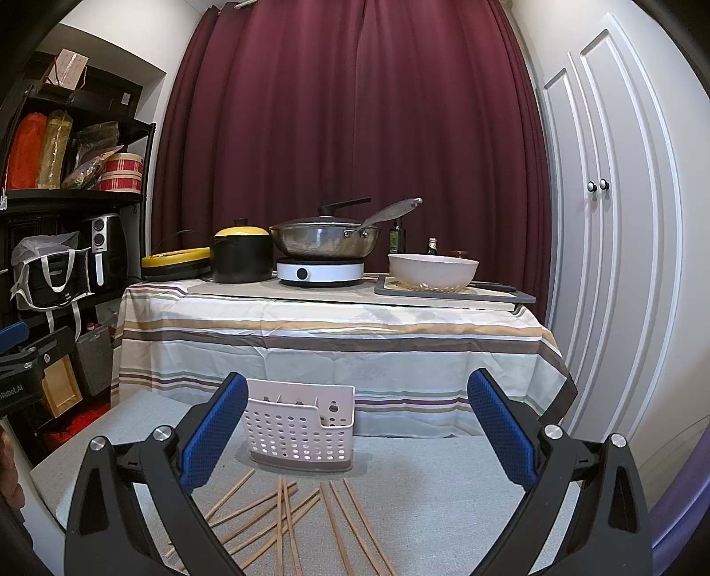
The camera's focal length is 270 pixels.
**Question:** depth check: point 341,343 vs the pale pink perforated utensil basket at 300,428, which is farther
Reply in plain English.
**Answer:** Between the pale pink perforated utensil basket at 300,428 and point 341,343, the one that lies farther from the camera is point 341,343.

**Question:** how far away is point 272,126 from the camera in this shot
Measure in meters. Reply in plain English.
**Answer:** The distance between the lens and point 272,126 is 0.996 m.

**Question:** Give me the depth of point 325,476. Measure in meters. Reply in plain English.
**Answer:** From the viewpoint of this photo, point 325,476 is 0.390 m away.

**Question:** Could you check which is nearer to the camera, point 185,223 or point 360,269? Reply in plain English.
**Answer:** Of point 360,269 and point 185,223, the one nearer the lens is point 360,269.

**Question:** Distance of point 297,287 from camera < 0.32 m?
**Answer:** no

